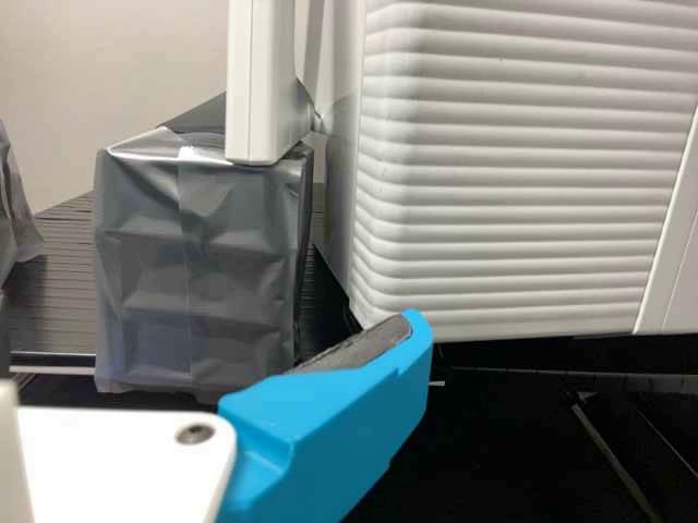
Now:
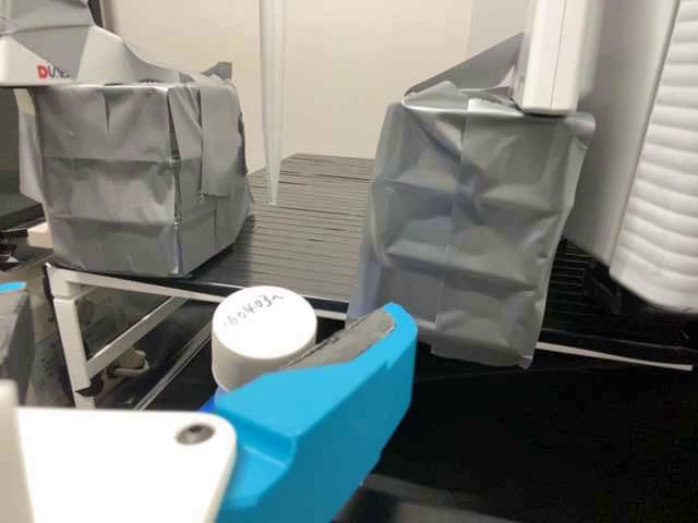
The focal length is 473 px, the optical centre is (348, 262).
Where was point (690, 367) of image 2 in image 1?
[443, 383]
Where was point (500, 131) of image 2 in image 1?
[214, 179]
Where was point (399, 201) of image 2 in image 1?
[127, 252]
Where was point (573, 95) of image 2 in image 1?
[267, 148]
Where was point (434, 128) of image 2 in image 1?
[147, 176]
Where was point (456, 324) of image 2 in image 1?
[211, 372]
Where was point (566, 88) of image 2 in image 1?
[260, 142]
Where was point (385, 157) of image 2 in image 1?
[103, 207]
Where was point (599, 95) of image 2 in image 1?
[337, 137]
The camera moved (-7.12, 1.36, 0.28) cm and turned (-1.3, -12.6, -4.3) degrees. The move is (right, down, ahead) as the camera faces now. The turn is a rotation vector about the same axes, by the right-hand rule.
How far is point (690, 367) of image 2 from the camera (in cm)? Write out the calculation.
Same point in image 1: (443, 383)
Lens distortion: small
Without the rotation = (443, 383) rotated by (1.3, 12.6, 4.3) degrees = (547, 391)
Parallax in x = 547 − 690 = -143 px
Pixels from centre = 547 − 348 = 199 px
Depth = (focal length × move right − pixels from centre × move ahead) ÷ parallax = (473 × (-7.12) − 199 × 0.28) ÷ (-143) = (-3367.76 − 55.72) ÷ (-143) = -3423.48 ÷ (-143) = 23.9 cm
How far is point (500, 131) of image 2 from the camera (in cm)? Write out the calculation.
Same point in image 1: (214, 179)
Lens distortion: small
Without the rotation = (214, 179) rotated by (1.3, 12.6, 4.3) degrees = (328, 165)
Parallax in x = 328 − 500 = -172 px
Pixels from centre = 328 − 348 = -20 px
Depth = (focal length × move right − pixels from centre × move ahead) ÷ parallax = (473 × (-7.12) − (-20) × 0.28) ÷ (-172) = (-3367.76 − (-5.6)) ÷ (-172) = -3362.16 ÷ (-172) = 19.5 cm
